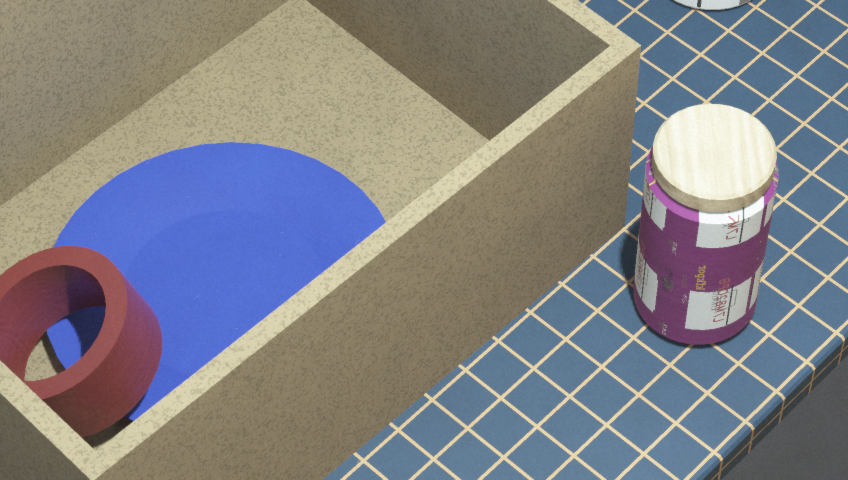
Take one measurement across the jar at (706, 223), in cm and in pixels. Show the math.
Actual size ~ 7.2 cm
Edges: (641, 213), (768, 234)
Size in the image = sqrt((768 - 641)**2 + (234 - 213)**2) = 129 px
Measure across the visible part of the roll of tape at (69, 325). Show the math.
Actual size ~ 11.1 cm
Edges: (11, 267), (141, 397)
Size in the image = sqrt((141 - 11)**2 + (397 - 267)**2) = 184 px
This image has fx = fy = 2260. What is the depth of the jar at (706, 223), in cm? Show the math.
Distance = focal length * actual size / size in the image = 2260 * 7.2 / 129 = 126.1 cm
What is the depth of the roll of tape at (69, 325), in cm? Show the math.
Distance = focal length * actual size / size in the image = 2260 * 11.1 / 184 = 136.3 cm
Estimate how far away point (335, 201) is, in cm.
140.4
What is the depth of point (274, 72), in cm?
148.4
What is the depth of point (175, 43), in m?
1.456
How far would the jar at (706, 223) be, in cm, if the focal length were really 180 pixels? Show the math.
Distance = focal length * actual size / size in the image = 180 * 7.2 / 129 = 10.0 cm
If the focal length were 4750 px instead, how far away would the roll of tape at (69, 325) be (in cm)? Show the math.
Distance = focal length * actual size / size in the image = 4750 * 11.1 / 184 = 286.5 cm
